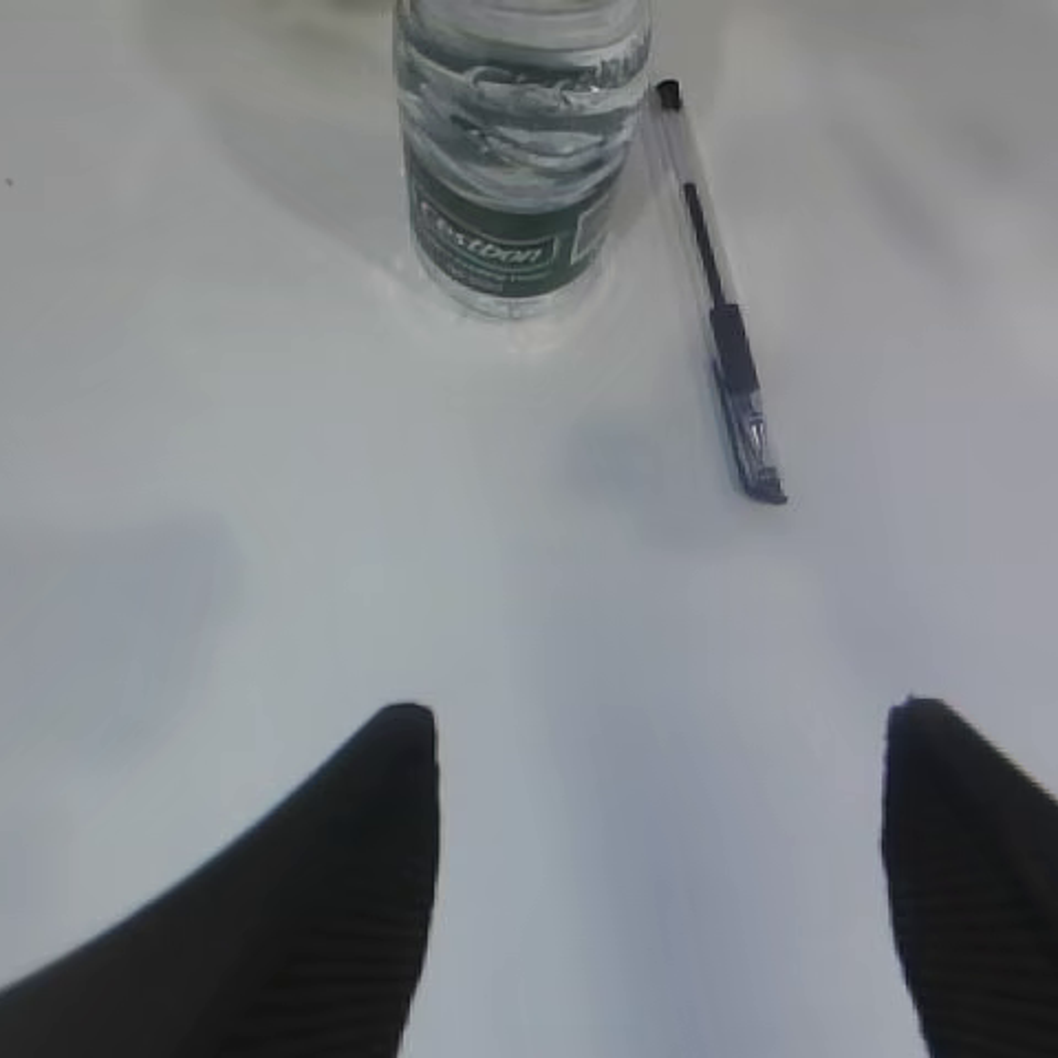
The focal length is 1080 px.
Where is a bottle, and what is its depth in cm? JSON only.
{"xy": [519, 89], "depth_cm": 23.7}
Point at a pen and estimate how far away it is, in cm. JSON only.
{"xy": [735, 369], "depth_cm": 34.9}
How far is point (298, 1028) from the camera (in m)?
0.077
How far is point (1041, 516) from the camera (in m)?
0.360
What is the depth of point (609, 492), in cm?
33.9
